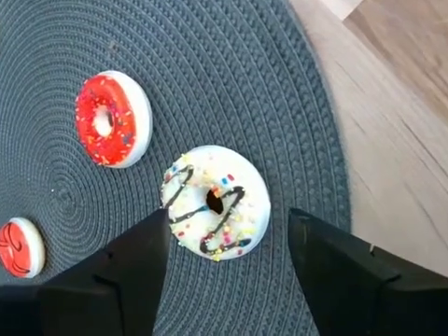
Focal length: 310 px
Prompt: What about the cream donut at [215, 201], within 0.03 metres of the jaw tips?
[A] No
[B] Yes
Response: [B]

